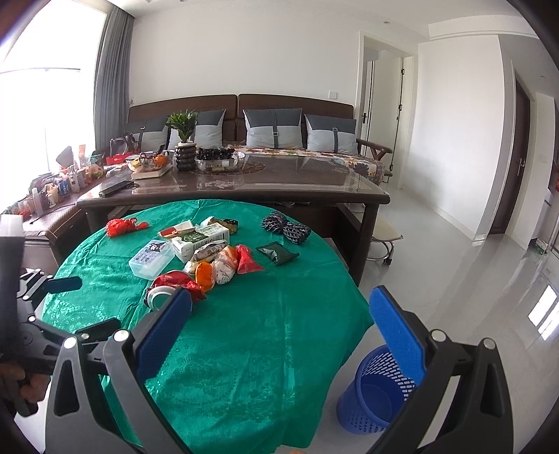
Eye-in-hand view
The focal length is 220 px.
Could you estimate how far the spot at pixel (265, 169) is from the camera? Answer in a sentence.
Answer: In camera coordinates, the spot at pixel (265, 169) has a depth of 97.4 cm.
Does the camera see the spot at pixel (324, 267) at a greater distance than the spot at pixel (290, 104)? True or false?
Answer: False.
Are the camera and the spot at pixel (409, 101) less than 100 cm apart? True or false?
Answer: False.
How far is the spot at pixel (179, 369) away from the spot at pixel (402, 151)? Answer in a sentence.
Answer: Taking depth into account, the spot at pixel (179, 369) and the spot at pixel (402, 151) are 330.1 cm apart.
In this photo, does the spot at pixel (402, 151) lie less than 360 cm from the point the shot was taken from? True or false?
Answer: True.
The spot at pixel (240, 181) — depth? Answer in a sentence.
Answer: The distance between the camera and the spot at pixel (240, 181) comes out to 79.9 cm.
How far is the spot at pixel (324, 267) to the spot at pixel (290, 104)? Answer in a sentence.
Answer: The distance from the spot at pixel (324, 267) to the spot at pixel (290, 104) is 213.6 cm.
What's the camera's distance to the spot at pixel (179, 369)? Answer in a sentence.
Answer: The distance from the camera to the spot at pixel (179, 369) is 21.2 cm.
